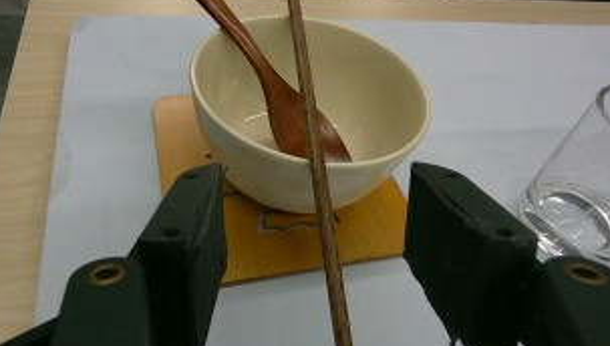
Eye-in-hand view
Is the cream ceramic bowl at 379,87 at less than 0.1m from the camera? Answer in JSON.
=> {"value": false}
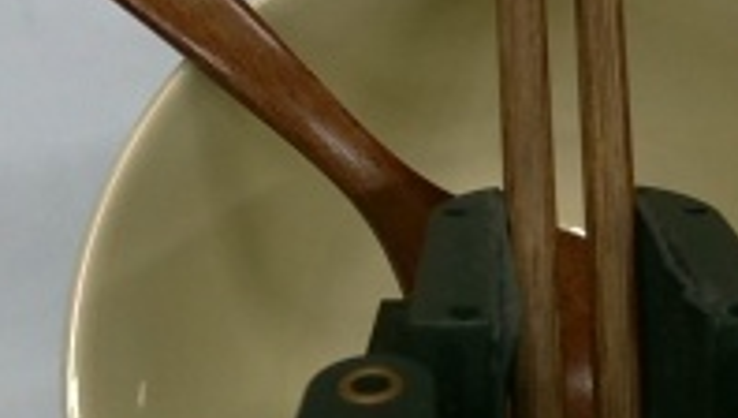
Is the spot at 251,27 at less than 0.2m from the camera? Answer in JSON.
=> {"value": true}
